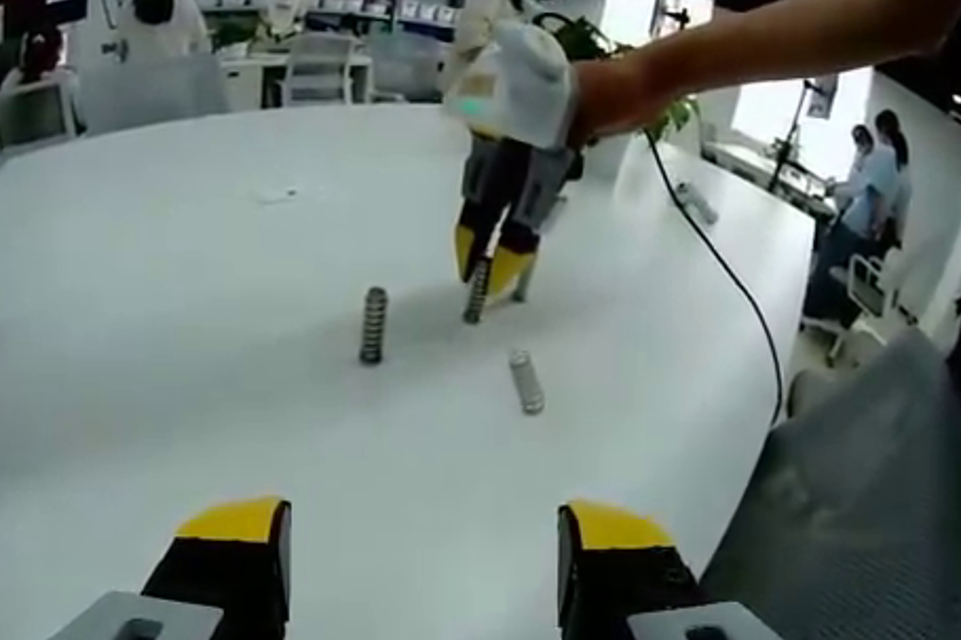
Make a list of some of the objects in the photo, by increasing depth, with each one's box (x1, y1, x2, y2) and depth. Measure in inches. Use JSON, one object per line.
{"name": "green potted plant", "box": [536, 13, 699, 142], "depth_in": 30.8}
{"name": "gray office chair", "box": [78, 55, 230, 135], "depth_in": 33.2}
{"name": "gray office chair", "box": [281, 34, 357, 106], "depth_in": 107.7}
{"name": "gray office chair", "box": [365, 32, 448, 101], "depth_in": 110.9}
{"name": "green potted plant", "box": [211, 19, 256, 57], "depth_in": 111.9}

